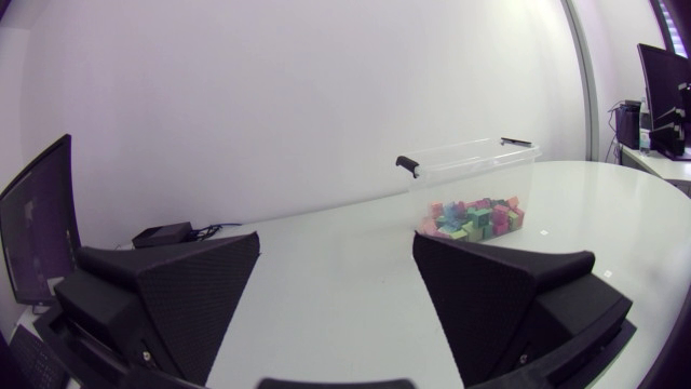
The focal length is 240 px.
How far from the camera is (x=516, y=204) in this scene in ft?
1.297

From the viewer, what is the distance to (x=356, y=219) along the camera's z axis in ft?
2.221

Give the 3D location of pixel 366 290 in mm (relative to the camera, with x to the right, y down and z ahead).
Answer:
(53, 193, 382)

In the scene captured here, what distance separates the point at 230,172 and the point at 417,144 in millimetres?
636

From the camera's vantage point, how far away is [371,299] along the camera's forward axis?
35.4 cm

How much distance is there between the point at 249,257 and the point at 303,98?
0.698 m

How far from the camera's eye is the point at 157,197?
767mm

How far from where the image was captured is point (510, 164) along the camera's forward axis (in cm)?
35.6

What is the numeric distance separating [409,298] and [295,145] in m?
0.572

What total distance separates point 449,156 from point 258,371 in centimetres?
56.2

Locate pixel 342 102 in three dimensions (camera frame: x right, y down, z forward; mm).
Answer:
(23, -233, 745)

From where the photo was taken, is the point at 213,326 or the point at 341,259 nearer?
the point at 213,326

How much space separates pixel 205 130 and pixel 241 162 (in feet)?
0.559

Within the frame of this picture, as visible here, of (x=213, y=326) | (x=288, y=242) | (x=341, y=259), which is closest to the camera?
(x=213, y=326)

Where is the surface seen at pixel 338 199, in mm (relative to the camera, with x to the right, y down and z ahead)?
(10, 76, 813)

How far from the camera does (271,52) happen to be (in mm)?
690

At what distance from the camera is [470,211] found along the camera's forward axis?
392mm

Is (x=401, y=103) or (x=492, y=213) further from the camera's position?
(x=401, y=103)

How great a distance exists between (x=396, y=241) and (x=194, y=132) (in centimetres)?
71.5

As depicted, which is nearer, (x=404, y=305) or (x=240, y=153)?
(x=404, y=305)

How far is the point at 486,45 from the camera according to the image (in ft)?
2.350

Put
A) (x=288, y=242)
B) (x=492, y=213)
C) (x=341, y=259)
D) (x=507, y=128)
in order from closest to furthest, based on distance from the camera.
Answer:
(x=492, y=213)
(x=341, y=259)
(x=288, y=242)
(x=507, y=128)

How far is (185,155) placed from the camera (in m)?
0.745
